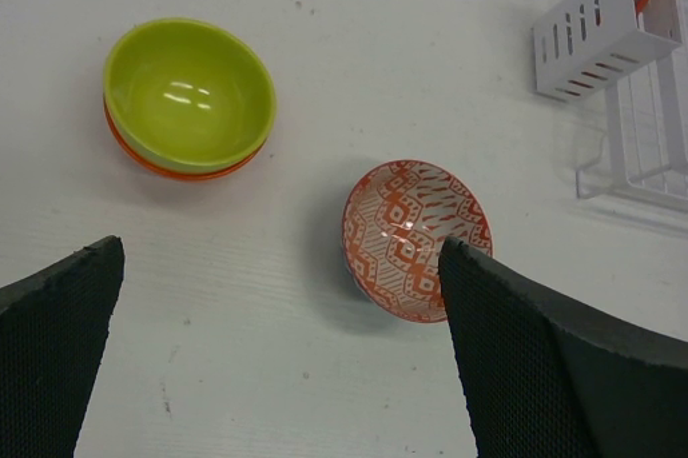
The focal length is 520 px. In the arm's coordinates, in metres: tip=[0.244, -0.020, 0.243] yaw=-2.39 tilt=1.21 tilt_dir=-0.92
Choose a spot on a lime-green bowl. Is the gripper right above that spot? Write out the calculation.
Lime-green bowl: at (190, 92)
Spot straight below the gripper: (197, 336)
Error right in the picture ≈ -0.020 m
Error up in the picture ≈ 0.166 m
Picture right, in the arm's axes = (cos(yaw), sin(yaw)) = (cos(-2.39), sin(-2.39)) = (-0.731, -0.683)
Picture up, in the arm's axes = (-sin(yaw), cos(yaw)) = (0.683, -0.731)
Move = error right · picture right + error up · picture up = -0.020 · (-0.731, -0.683) + 0.166 · (0.683, -0.731) = (0.128, -0.108) m
Goal = tip + move = (0.244, -0.020) + (0.128, -0.108) = (0.372, -0.128) m
Distance to move = √(0.128² + (-0.108)²) = 0.167 m
Lined up (within 0.02 m)? 0.167 ≥ 0.02, so no
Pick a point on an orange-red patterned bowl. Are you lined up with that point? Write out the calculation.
Orange-red patterned bowl: at (406, 206)
Spot straight below the gripper: (197, 336)
Error right in the picture ≈ 0.154 m
Error up in the picture ≈ 0.101 m
Picture right, in the arm's axes = (cos(yaw), sin(yaw)) = (cos(-2.39), sin(-2.39)) = (-0.731, -0.683)
Picture up, in the arm's axes = (-sin(yaw), cos(yaw)) = (0.683, -0.731)
Move = error right · picture right + error up · picture up = 0.154 · (-0.731, -0.683) + 0.101 · (0.683, -0.731) = (-0.044, -0.179) m
Goal = tip + move = (0.244, -0.020) + (-0.044, -0.179) = (0.200, -0.199) m
Distance to move = √((-0.044)² + (-0.179)²) = 0.184 m
Lined up (within 0.02 m)? 0.184 ≥ 0.02, so no
